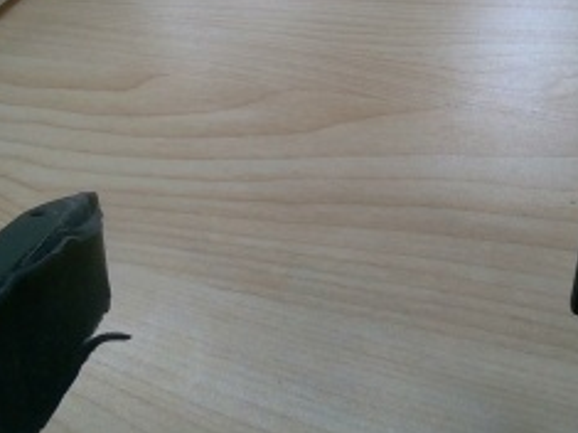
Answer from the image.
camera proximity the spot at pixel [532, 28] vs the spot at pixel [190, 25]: the spot at pixel [532, 28]
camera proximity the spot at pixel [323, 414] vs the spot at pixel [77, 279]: the spot at pixel [77, 279]
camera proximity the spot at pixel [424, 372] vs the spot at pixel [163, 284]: the spot at pixel [424, 372]
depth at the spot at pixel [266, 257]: 15.1 cm
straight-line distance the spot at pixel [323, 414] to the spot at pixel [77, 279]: 6.6 cm
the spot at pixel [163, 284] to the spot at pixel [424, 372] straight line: 7.2 cm
